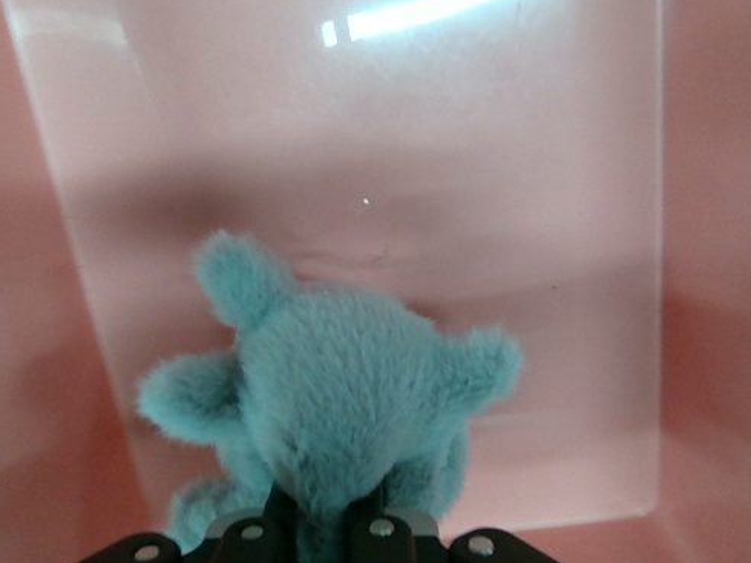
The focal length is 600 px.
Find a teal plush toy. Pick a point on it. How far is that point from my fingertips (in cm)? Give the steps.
Where the fingertips would meet: pixel (330, 482), depth ≈ 16.4 cm
Teal plush toy: pixel (337, 395), depth ≈ 13.6 cm
Ahead = object depth - fingertip depth = 13.6 - 16.4 = -2.8 cm
Right of the fingertips ≈ 0.4 cm
Down from the fingertips ≈ -3.0 cm
Straight-line distance = sqrt(ahead^2 + right^2 + down^2) = sqrt((-2.8)^2 + 0.4^2 + (-3.0)^2) = 4.1 cm
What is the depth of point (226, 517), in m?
0.13
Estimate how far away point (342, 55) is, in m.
0.20
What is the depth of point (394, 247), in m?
0.22
